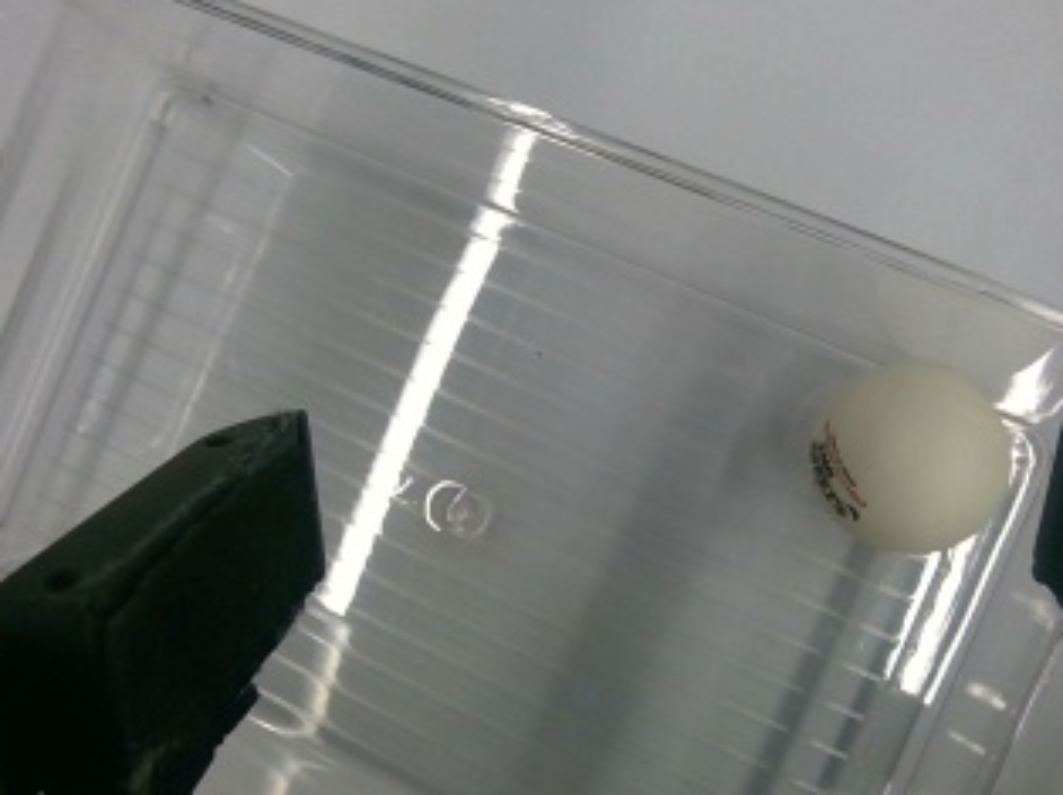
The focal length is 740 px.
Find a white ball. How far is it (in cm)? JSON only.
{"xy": [908, 438], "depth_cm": 14.4}
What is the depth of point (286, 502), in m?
0.077
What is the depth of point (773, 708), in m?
0.187
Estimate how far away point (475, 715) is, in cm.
19.6
